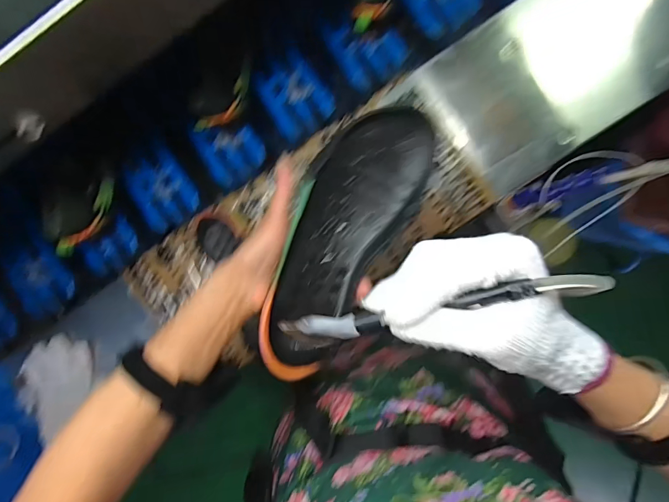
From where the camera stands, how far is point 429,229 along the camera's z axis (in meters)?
0.581

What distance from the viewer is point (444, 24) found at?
60.8cm

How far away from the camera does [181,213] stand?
648 mm

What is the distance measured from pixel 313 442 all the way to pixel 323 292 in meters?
0.158

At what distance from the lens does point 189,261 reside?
0.618 m

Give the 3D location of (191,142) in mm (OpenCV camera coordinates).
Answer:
(-238, -181, 627)

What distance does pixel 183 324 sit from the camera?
1.050ft

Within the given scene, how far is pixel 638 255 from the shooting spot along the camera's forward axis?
3.457ft

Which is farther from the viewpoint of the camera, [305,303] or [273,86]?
[273,86]

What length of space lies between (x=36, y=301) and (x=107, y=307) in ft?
0.605

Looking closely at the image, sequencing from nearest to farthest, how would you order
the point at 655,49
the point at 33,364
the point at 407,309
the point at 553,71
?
the point at 407,309 → the point at 33,364 → the point at 655,49 → the point at 553,71

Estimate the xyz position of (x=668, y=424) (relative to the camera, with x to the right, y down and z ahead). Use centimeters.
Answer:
(23.0, 11.9, 26.0)

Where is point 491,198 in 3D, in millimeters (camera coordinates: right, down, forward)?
(238, -80, 573)

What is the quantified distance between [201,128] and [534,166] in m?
0.495

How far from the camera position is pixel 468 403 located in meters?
0.359

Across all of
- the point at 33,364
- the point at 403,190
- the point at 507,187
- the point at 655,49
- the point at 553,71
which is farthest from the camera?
the point at 553,71

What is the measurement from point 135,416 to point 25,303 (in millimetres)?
590

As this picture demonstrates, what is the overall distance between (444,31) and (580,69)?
647mm

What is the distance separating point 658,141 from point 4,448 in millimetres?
1251

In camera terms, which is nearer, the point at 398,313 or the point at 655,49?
the point at 398,313

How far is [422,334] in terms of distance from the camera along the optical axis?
0.771 feet

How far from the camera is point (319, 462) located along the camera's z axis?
353 mm
